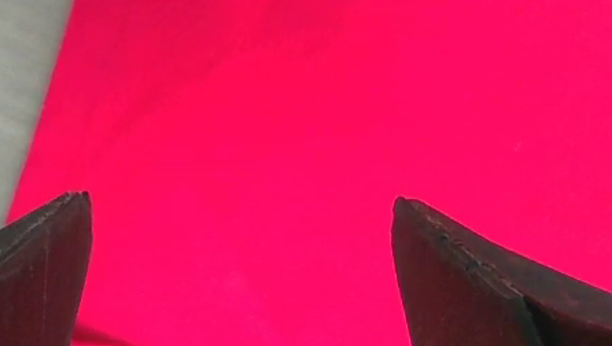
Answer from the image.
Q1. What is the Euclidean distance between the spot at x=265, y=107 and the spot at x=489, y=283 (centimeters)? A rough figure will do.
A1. 17 centimeters

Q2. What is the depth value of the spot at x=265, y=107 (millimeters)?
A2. 250 millimeters

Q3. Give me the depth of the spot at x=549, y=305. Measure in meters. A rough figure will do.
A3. 0.08 meters

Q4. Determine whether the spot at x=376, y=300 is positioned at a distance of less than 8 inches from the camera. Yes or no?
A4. no

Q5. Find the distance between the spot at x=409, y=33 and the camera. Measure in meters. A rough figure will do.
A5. 0.25 meters

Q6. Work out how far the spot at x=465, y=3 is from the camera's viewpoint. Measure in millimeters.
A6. 246 millimeters

